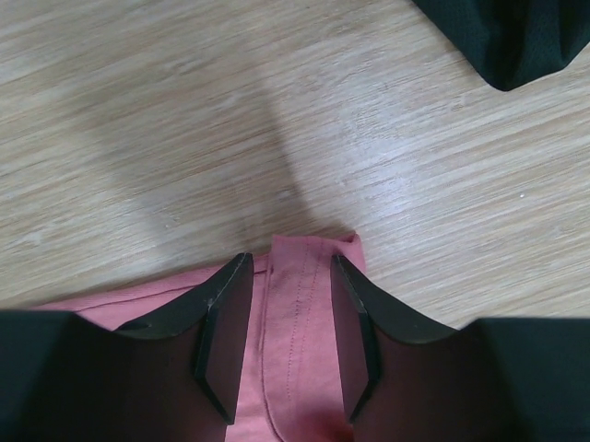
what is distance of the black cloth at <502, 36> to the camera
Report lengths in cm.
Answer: Approx. 11.8 cm
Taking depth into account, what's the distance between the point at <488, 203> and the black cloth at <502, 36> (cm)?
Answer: Approx. 6.8 cm
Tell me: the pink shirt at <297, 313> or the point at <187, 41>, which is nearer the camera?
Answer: The point at <187, 41>
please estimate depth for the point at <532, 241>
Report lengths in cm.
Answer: Approx. 16.7 cm
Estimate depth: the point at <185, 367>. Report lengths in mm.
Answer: Approx. 63 mm
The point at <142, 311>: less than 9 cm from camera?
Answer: No
